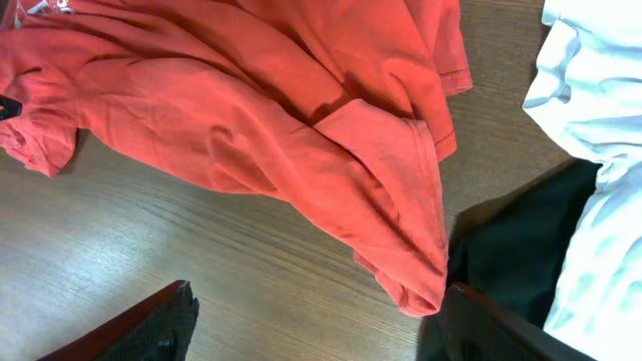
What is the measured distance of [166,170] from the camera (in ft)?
1.09

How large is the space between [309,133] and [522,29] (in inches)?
7.51

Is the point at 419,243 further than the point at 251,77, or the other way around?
the point at 251,77

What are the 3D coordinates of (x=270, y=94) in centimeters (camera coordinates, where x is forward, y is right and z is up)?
(28.4, -4.2, 7.4)

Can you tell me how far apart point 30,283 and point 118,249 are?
0.539 ft

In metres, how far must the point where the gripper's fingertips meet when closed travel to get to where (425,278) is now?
0.16

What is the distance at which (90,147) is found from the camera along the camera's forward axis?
39.0cm

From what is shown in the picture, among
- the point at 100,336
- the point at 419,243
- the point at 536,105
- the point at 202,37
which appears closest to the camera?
the point at 100,336

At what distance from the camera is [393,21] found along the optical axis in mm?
244

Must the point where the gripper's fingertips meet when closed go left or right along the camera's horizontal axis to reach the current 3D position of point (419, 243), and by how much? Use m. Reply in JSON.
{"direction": "right", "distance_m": 0.073}

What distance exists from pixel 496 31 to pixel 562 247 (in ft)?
0.59

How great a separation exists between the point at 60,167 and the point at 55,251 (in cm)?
10.9

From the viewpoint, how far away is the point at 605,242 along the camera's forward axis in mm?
232

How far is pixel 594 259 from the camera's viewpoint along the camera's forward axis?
234 millimetres

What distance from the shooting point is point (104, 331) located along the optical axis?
0.06 m

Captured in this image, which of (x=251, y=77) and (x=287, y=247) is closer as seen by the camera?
(x=251, y=77)

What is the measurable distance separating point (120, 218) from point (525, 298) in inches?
16.57

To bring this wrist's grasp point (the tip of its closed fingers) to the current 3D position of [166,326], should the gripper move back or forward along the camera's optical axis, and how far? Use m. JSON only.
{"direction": "back", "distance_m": 0.017}

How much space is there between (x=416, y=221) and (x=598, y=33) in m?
0.19

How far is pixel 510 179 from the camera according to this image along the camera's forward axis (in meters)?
0.27

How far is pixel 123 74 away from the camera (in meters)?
0.32

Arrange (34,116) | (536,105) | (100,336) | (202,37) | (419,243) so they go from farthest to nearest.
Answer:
(34,116), (202,37), (536,105), (419,243), (100,336)

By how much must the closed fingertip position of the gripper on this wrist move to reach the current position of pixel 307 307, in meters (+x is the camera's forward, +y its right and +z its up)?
(0.230, -0.011, -0.093)

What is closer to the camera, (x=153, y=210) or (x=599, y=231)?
(x=599, y=231)

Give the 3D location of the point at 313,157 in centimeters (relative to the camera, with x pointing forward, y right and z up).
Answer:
(24.7, -0.4, 1.7)

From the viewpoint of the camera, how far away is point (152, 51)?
31.7 cm

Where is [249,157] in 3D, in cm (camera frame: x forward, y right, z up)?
(29.2, -6.2, 2.0)
